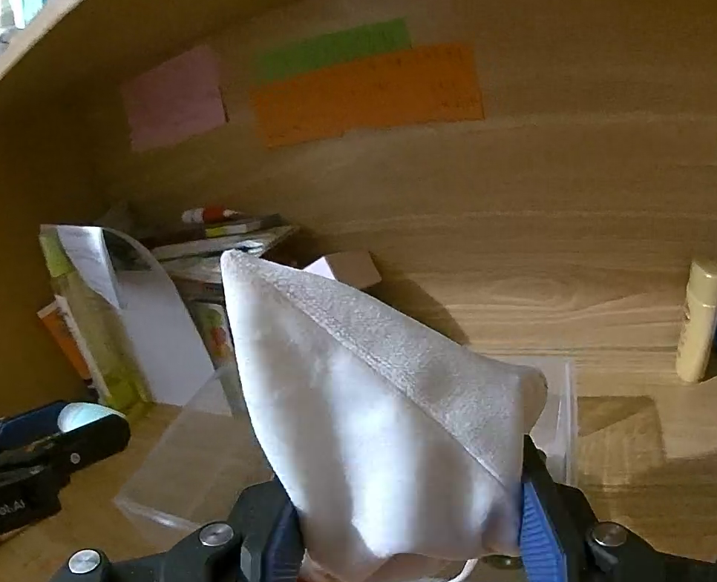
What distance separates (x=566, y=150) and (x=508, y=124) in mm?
49

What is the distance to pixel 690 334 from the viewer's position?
0.934ft

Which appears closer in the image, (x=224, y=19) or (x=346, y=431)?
(x=346, y=431)

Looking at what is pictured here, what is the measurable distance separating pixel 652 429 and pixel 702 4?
0.32m

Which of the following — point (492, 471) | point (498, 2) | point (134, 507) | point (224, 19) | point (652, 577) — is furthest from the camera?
point (224, 19)

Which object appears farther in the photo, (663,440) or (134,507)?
(663,440)

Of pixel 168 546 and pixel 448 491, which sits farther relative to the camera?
pixel 168 546

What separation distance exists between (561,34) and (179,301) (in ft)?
1.18

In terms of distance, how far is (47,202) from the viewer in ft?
1.46

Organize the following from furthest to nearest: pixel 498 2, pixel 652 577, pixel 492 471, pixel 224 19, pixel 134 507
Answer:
pixel 224 19, pixel 498 2, pixel 134 507, pixel 492 471, pixel 652 577

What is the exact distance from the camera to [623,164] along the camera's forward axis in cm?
29.7

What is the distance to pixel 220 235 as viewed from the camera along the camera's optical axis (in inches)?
16.39

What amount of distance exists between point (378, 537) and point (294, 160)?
1.206ft

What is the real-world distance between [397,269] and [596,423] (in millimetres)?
219

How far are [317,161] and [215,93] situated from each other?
130mm

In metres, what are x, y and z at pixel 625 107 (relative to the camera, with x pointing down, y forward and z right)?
(-0.141, 0.277, 0.189)

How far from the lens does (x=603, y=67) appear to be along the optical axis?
0.889ft

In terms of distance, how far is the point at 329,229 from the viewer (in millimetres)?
427

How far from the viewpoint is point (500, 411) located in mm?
99

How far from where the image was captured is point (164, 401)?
1.496 ft

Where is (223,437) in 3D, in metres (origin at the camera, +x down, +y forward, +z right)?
(0.109, 0.326, -0.104)

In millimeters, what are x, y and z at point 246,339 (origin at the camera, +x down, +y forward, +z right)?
(10, 96, -24)

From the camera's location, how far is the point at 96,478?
366 millimetres
